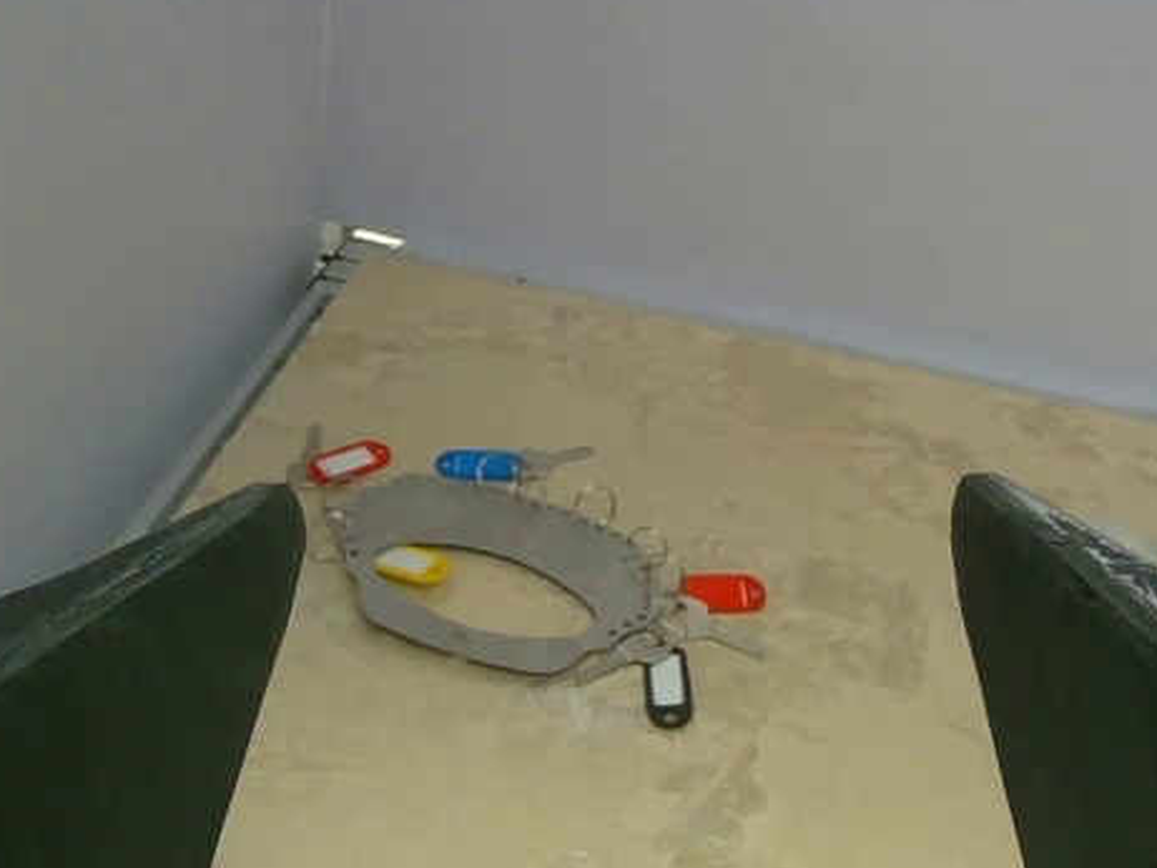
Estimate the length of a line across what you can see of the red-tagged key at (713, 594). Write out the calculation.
Actual span ≈ 4.2 cm
Edge pixels: (683, 594), (764, 594)
Apparent span = 764 − 683 = 81 px
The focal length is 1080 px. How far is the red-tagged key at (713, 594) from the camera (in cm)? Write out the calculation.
Distance = focal length × actual span ÷ apparent span = 1080 × 4.2 ÷ 81 = 56.0 cm
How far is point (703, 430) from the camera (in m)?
0.67
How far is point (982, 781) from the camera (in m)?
0.50
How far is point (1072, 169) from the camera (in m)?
0.72
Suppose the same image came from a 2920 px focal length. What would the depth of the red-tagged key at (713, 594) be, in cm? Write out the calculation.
Distance = focal length × actual span ÷ apparent span = 2920 × 4.2 ÷ 81 = 151.4 cm
